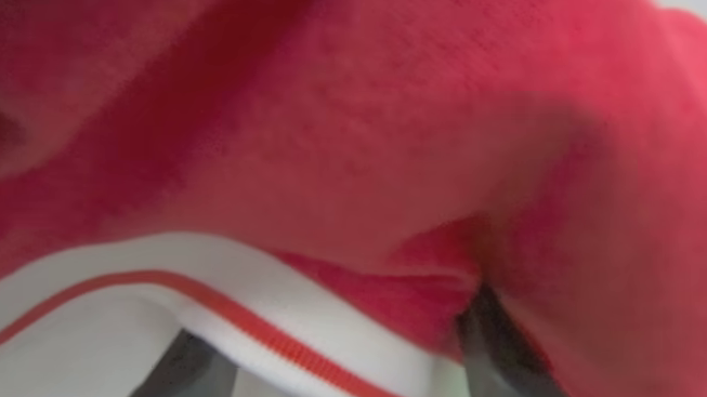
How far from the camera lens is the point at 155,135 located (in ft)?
0.250

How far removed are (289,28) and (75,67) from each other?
0.087 feet

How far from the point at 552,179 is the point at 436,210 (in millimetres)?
16

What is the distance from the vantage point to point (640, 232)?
72 millimetres

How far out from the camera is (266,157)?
72 mm

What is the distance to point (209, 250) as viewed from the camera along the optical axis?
3.42 inches

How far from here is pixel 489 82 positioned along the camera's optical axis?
6.6 centimetres

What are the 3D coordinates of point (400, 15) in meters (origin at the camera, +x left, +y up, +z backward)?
(-0.005, 0.021, -0.065)

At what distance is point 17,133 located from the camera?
0.070 m

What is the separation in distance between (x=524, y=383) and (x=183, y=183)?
0.058 metres

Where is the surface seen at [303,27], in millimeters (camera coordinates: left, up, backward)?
(6, 20, -67)

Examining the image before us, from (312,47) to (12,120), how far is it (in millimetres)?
39

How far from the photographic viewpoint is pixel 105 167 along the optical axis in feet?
0.259

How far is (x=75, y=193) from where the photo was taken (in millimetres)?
81

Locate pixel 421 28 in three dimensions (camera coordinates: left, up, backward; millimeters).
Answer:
(-8, 20, -65)

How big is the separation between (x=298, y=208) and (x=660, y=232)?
1.97 inches

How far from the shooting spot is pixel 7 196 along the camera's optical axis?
0.262 ft
